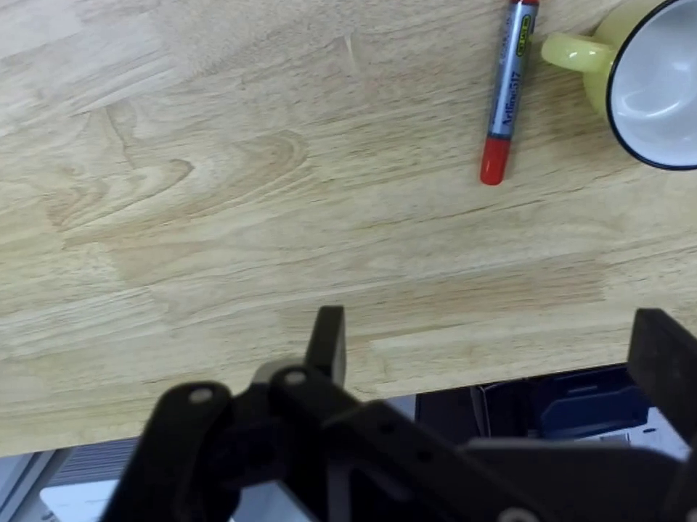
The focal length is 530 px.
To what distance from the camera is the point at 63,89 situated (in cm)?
42.3

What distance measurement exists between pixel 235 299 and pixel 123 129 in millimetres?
167

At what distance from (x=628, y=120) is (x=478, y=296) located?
0.597 ft

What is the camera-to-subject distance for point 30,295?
52.7 centimetres

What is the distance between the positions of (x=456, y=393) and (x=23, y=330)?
90.0cm

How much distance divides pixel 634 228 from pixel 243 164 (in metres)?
0.31

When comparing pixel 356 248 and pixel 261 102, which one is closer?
pixel 261 102

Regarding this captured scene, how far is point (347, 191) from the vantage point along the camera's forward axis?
42.5 cm

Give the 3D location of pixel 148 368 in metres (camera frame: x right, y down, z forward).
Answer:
(-0.199, 0.108, 0.551)

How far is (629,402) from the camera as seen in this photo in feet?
2.45

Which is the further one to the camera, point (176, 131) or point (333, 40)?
point (176, 131)

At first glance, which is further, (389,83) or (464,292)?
(464,292)

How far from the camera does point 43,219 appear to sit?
0.48 meters

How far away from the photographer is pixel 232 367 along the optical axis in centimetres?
53.3

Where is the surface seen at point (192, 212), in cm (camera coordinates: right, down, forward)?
(-12.9, -4.1, 45.5)

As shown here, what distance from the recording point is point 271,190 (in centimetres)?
43.5

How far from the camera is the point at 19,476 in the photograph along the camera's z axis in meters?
1.42

